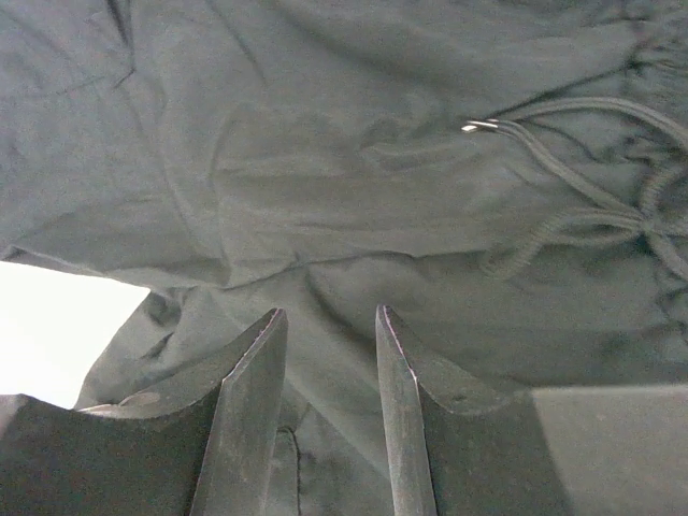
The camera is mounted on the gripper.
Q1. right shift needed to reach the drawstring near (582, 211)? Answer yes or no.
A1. Yes.

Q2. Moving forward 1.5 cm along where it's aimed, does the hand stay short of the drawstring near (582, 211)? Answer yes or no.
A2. Yes.

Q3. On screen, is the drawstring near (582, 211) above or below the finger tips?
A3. Above.

